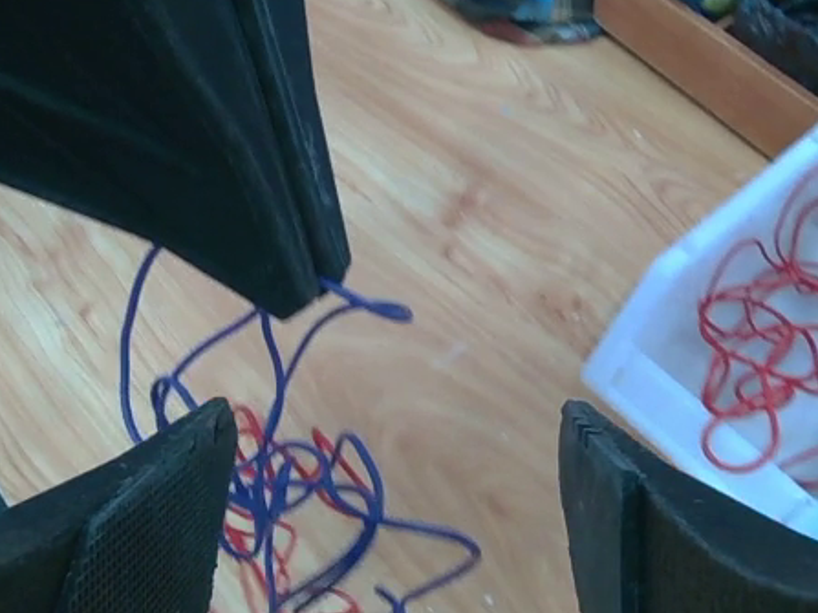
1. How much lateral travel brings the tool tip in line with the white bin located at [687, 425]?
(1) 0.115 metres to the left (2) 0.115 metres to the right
(2) 0.115 metres to the right
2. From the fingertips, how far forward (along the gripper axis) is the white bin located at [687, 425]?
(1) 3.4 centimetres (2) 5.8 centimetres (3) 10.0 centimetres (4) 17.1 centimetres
(3) 10.0 centimetres
